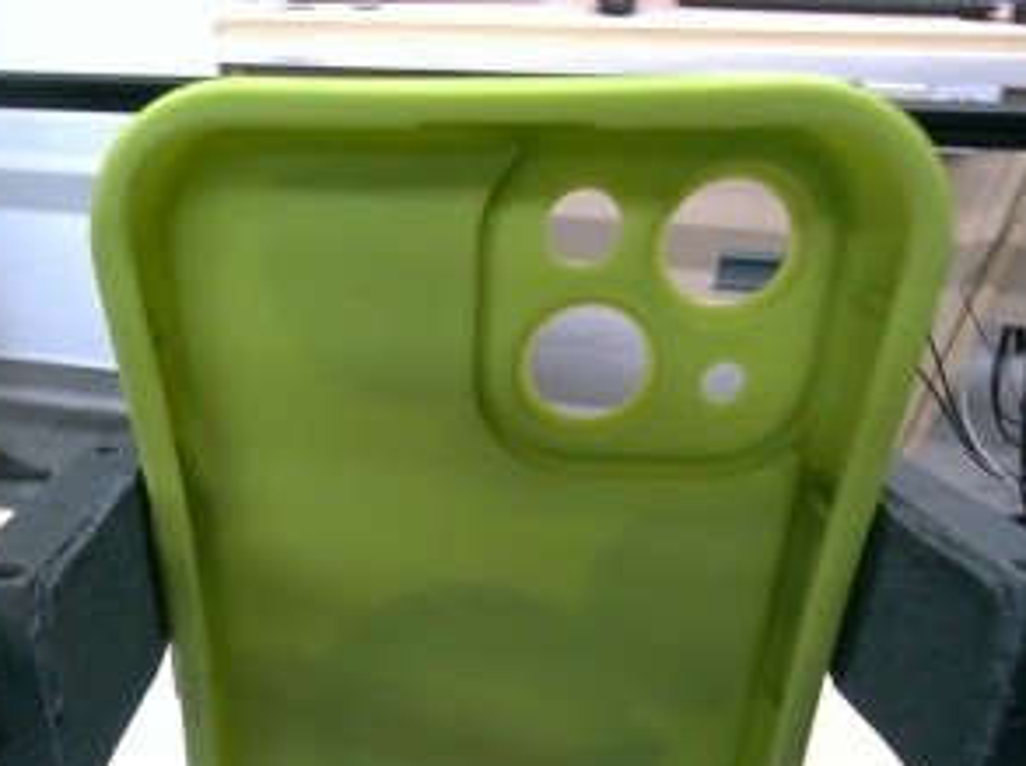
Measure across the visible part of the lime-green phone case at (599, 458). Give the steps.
Physical size ≈ 7.1 cm
Opposite edges: (145, 458), (887, 458)
Apparent size = 887 - 145 = 742 px
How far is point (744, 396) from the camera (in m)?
0.076
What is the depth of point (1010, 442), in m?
1.384
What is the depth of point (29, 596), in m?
0.061
